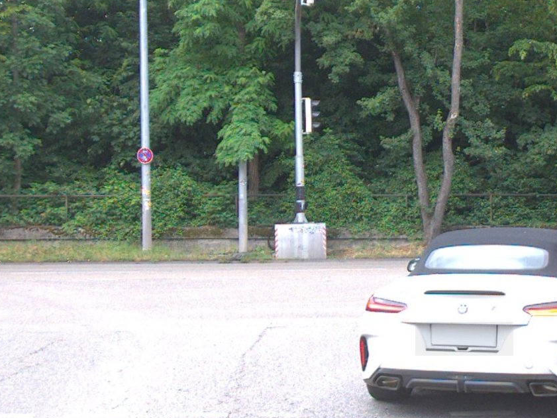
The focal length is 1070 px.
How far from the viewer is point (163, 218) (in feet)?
104

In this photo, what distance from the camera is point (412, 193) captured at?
1250 inches

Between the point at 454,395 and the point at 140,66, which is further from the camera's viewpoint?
the point at 140,66

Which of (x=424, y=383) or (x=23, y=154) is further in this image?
(x=23, y=154)

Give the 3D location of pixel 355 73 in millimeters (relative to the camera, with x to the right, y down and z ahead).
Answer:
(2524, -4209, 34867)

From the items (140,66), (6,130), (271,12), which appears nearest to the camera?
(271,12)

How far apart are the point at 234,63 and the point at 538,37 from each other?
996 cm

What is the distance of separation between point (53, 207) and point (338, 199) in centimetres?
845

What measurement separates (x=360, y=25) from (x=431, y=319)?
24.7 m

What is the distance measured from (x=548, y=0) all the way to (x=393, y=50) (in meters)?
5.87

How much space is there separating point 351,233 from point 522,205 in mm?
5234

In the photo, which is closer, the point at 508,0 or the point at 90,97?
the point at 508,0

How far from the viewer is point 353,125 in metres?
34.5

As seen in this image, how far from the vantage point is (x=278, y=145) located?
1302 inches

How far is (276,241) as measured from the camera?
31.4 metres

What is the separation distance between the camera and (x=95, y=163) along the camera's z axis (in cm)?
3541

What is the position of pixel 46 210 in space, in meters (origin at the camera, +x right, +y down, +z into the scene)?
(-6.80, 0.05, 32.28)

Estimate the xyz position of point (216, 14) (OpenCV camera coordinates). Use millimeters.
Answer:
(-1720, -5198, 30325)

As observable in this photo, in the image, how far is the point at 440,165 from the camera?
32012mm

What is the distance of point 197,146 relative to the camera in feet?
112

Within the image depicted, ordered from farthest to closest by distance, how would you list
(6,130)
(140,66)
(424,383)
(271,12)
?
(140,66) > (6,130) > (271,12) > (424,383)

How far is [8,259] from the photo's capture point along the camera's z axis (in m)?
29.9

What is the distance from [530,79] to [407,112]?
482 cm
